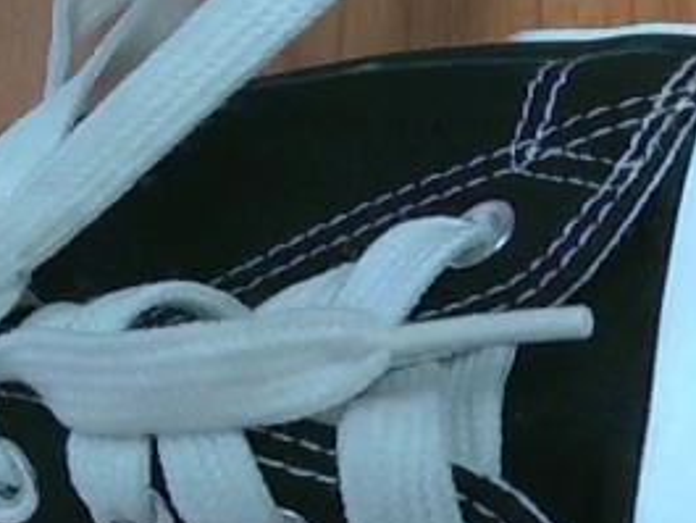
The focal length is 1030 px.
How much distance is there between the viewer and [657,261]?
0.096 meters

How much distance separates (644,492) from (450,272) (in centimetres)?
3.3

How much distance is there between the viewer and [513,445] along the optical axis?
0.096m

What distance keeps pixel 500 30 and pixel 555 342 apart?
3.29 inches

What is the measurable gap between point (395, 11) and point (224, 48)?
7.6cm

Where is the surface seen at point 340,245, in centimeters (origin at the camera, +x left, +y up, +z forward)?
(0.1, 0.2, 12.9)

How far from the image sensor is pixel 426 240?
109 mm

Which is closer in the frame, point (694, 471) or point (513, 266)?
point (694, 471)

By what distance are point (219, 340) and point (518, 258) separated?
0.102 ft

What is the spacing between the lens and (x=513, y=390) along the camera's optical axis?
3.87 inches

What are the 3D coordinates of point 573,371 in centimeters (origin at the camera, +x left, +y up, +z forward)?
(-2.1, -1.0, 9.6)

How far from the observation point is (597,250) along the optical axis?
0.332ft

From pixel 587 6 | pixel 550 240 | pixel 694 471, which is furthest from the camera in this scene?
pixel 587 6

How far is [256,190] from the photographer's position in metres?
0.140

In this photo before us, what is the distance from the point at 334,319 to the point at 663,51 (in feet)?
0.159

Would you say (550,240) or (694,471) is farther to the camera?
(550,240)

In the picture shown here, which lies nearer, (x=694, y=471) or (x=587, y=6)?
(x=694, y=471)

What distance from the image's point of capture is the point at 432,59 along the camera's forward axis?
0.136 m

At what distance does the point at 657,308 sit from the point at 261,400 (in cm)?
3.9

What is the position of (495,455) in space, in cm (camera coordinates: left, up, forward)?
(-1.4, -1.8, 9.6)

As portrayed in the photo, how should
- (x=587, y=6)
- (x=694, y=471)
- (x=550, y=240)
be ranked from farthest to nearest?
(x=587, y=6)
(x=550, y=240)
(x=694, y=471)

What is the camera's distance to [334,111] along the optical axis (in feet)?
0.457

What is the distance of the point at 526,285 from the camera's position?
10.3cm
